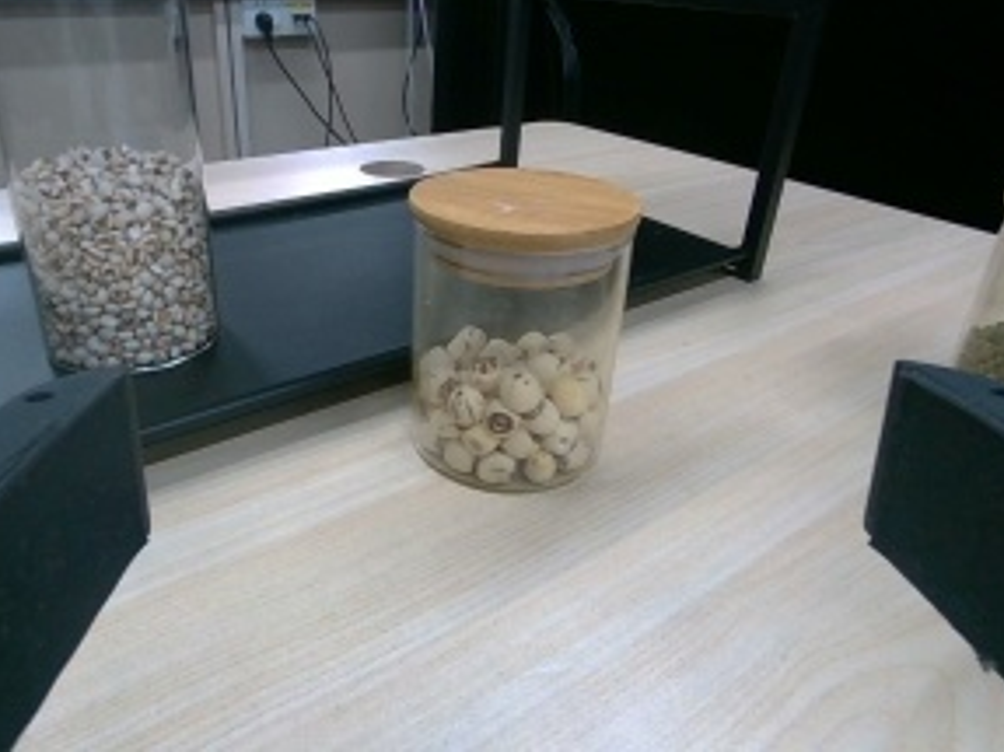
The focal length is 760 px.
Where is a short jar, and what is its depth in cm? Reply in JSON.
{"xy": [515, 330], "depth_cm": 21.4}
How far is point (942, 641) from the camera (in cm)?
18.9
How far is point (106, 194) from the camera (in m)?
0.251
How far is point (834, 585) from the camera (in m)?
0.205
